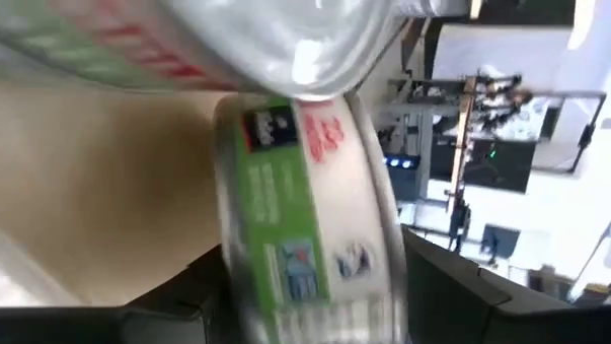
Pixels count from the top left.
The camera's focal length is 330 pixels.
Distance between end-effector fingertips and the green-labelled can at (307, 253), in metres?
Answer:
0.045
